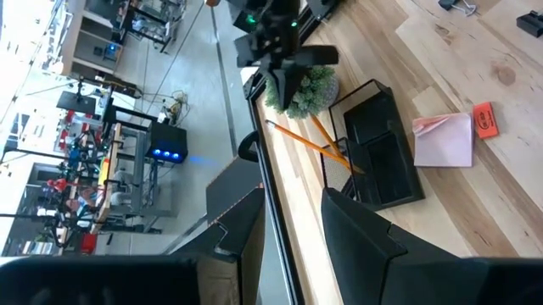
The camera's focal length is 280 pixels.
What length does the small red tag at [484, 120] have (centimetres)?
Answer:
4.8
